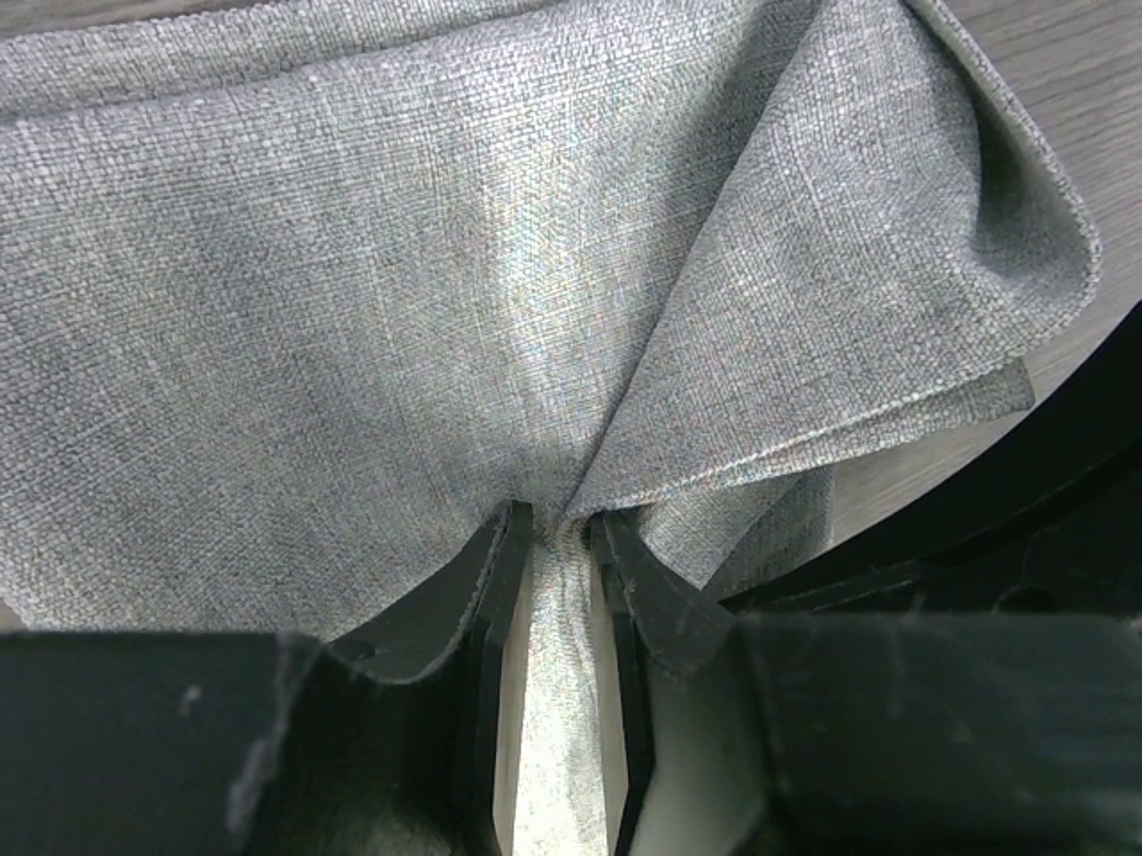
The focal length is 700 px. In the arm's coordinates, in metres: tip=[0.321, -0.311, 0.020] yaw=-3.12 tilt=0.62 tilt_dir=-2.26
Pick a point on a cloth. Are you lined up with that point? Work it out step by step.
Cloth: pixel (366, 271)
Going straight down, the gripper lands at: (557, 517)
Error right in the picture ~ -0.033 m
Error up in the picture ~ 0.055 m
Picture right, in the arm's axes = (cos(yaw), sin(yaw)) = (cos(-3.12), sin(-3.12)) = (-1.000, -0.022)
Picture up, in the arm's axes = (-sin(yaw), cos(yaw)) = (0.022, -1.000)
Move = error right * picture right + error up * picture up = -0.033 * (-1.000, -0.022) + 0.055 * (0.022, -1.000) = (0.034, -0.054) m
Target = tip + move = (0.321, -0.311) + (0.034, -0.054) = (0.355, -0.365) m
Length of the move = sqrt(0.034**2 + (-0.054)**2) = 0.064 m
Lined up (within 0.02 m)? 0.064 >= 0.02, so no
